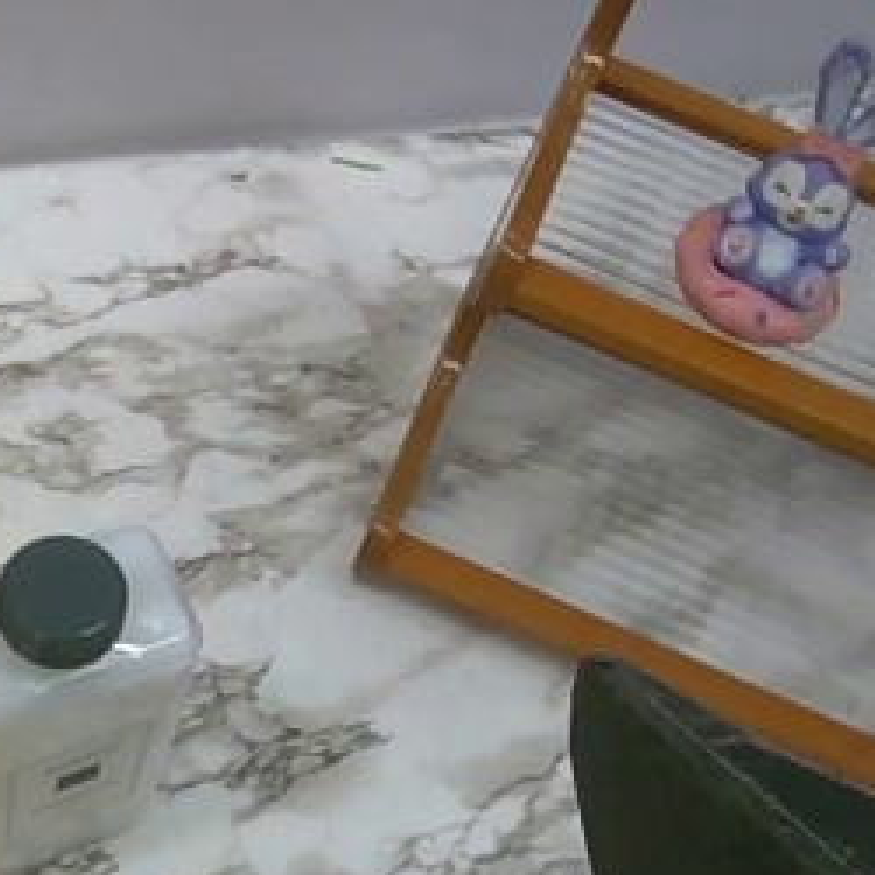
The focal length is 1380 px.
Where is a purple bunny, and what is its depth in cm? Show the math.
Location: (778, 246)
Endpoints: (753, 289), (868, 102)
Size in pixels = √((868 − 753)² + (289 − 102)²) = 220 px
Real size ≈ 7.5 cm
Depth = focal length × real size / size in pixels = 1380 × 7.5 / 220 = 47.0 cm
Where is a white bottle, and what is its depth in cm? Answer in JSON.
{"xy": [57, 656], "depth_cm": 37.5}
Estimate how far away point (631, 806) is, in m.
0.13
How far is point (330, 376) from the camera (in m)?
0.66
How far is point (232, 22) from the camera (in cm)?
65.8
